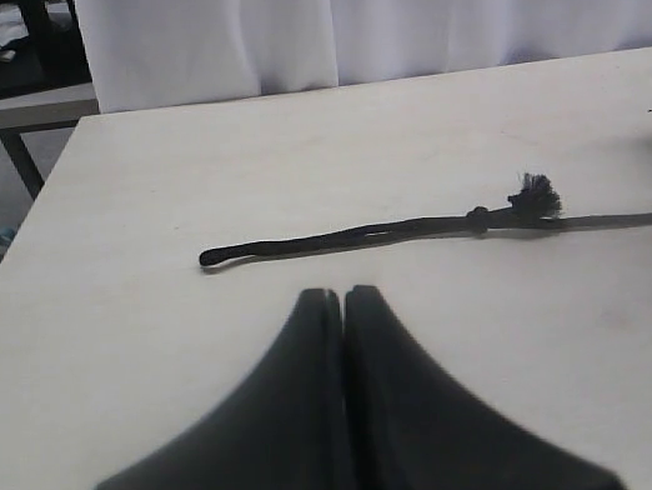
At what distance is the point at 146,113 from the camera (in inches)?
26.34

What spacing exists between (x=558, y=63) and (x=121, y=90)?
0.47m

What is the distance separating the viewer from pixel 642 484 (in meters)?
0.29

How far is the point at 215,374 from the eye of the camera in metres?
0.37

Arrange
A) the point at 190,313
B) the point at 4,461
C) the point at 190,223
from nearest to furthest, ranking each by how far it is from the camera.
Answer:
the point at 4,461 < the point at 190,313 < the point at 190,223

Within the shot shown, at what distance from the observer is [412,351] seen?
9.1 cm

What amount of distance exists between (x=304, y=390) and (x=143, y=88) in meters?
0.63

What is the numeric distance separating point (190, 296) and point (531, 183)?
0.861ft

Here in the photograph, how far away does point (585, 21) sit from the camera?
647 millimetres

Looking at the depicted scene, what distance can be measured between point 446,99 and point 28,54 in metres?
0.54

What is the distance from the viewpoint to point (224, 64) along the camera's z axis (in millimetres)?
636

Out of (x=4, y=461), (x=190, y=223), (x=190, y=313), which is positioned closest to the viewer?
(x=4, y=461)

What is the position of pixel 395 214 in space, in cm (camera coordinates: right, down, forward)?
(5.4, -2.4, 47.6)

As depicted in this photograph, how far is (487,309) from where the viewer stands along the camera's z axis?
1.277ft

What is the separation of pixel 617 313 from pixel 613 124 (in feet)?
0.79

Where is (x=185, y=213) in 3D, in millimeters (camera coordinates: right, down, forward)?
(-116, -26, 508)

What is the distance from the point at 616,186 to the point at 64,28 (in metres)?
0.64

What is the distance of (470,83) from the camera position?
2.115 ft

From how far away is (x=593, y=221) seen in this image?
443mm

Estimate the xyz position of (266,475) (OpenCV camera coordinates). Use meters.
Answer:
(-0.005, 0.021, 0.059)

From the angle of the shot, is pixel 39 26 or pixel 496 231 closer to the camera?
pixel 496 231
